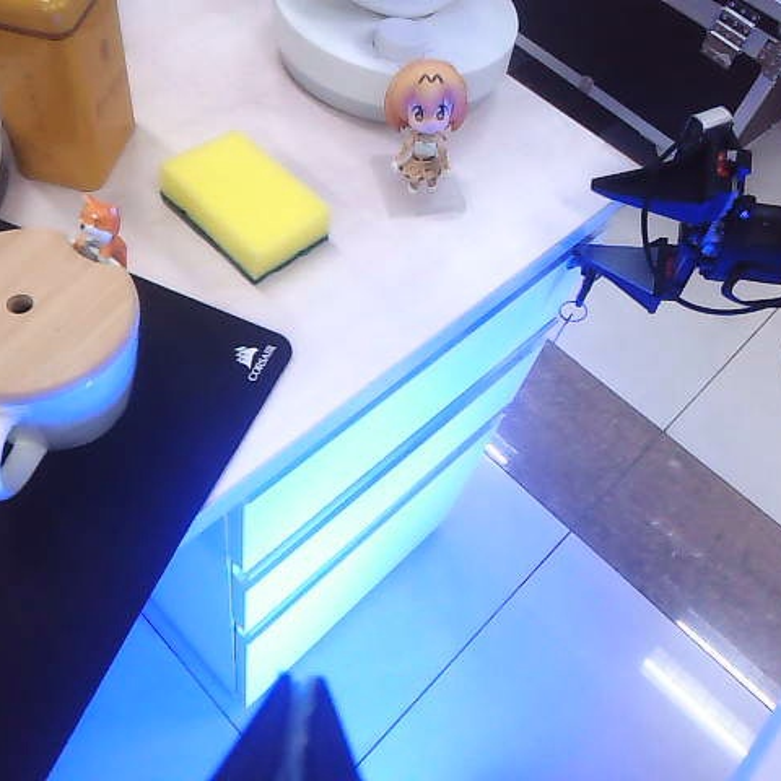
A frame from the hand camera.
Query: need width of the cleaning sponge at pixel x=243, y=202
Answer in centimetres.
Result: 7.4cm
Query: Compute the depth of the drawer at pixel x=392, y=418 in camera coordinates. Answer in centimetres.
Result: 55.4cm
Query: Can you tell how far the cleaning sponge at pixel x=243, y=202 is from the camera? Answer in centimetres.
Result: 48.5cm
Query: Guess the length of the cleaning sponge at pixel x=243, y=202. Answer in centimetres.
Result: 10.6cm
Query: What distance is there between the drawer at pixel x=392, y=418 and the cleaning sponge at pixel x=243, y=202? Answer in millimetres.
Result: 189mm
